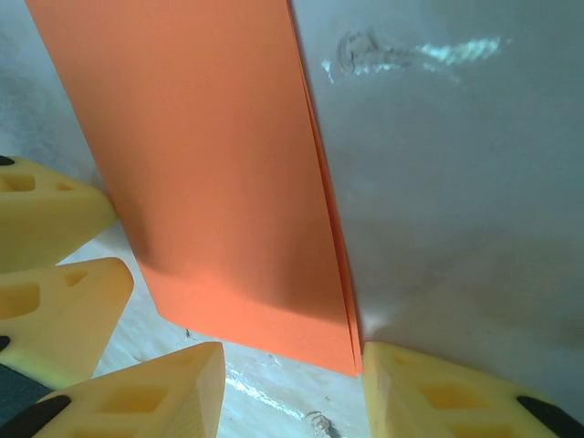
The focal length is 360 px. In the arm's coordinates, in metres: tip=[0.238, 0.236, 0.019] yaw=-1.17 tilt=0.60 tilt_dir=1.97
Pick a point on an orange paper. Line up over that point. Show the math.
Orange paper: pixel (187, 91)
Spot straight below the gripper: (316, 333)
Error right in the picture ≈ -0.038 m
Error up in the picture ≈ 0.064 m
Picture right, in the arm's axes = (cos(yaw), sin(yaw)) = (cos(-1.17), sin(-1.17)) = (0.390, -0.921)
Picture up, in the arm's axes = (-sin(yaw), cos(yaw)) = (0.921, 0.390)
Move = error right × picture right + error up × picture up = -0.038 × (0.390, -0.921) + 0.064 × (0.921, 0.390) = (0.044, 0.060) m
Goal = tip + move = (0.238, 0.236) + (0.044, 0.060) = (0.282, 0.296) m
Length of the move = √(0.044² + 0.060²) = 0.074 m
Lined up already (within 0.02 m)? 0.074 ≥ 0.02, so no
